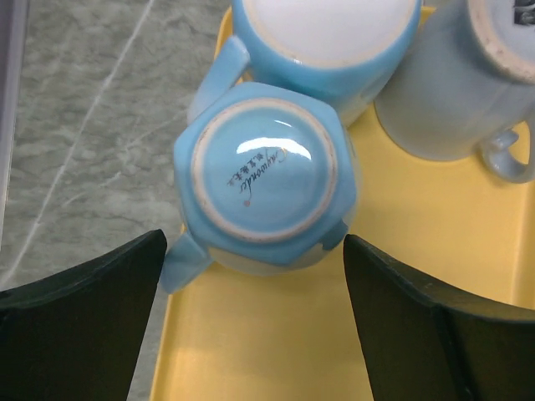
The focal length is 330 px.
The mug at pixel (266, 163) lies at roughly 4 inches from the camera.
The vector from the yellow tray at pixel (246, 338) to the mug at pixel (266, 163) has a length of 6 inches.
